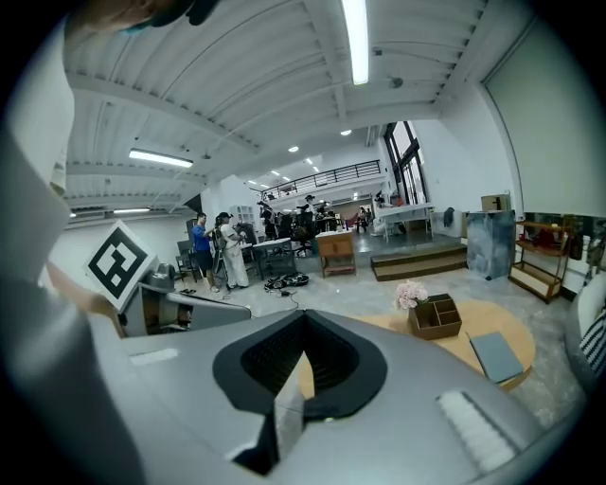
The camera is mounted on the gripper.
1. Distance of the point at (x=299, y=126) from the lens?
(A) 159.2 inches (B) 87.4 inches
(B) 87.4 inches
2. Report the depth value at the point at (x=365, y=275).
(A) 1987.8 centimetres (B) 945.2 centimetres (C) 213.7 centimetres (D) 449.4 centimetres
(C) 213.7 centimetres
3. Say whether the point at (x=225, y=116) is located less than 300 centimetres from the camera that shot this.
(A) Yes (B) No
(A) Yes
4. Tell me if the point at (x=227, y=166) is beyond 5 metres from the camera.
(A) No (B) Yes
(A) No
